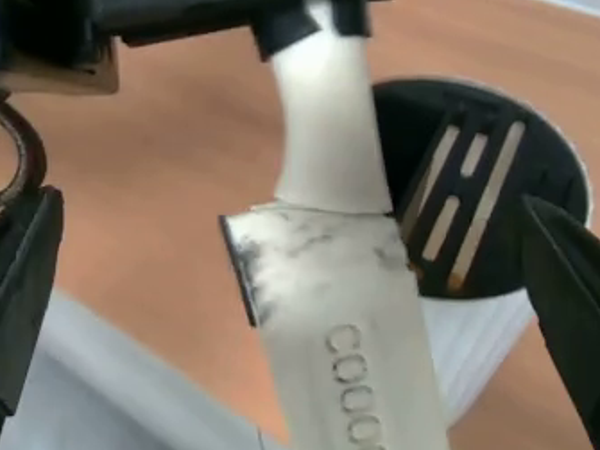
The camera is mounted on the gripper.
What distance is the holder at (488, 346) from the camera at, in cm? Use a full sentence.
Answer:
Along the camera's viewing axis, the holder at (488, 346) is 28.4 cm out.
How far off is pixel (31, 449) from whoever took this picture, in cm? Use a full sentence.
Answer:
Relative to the camera, pixel (31, 449) sits at a depth of 126.1 cm.
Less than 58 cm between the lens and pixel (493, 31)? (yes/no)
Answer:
no
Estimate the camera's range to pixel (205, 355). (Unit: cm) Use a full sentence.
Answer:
In camera coordinates, pixel (205, 355) has a depth of 46.8 cm.
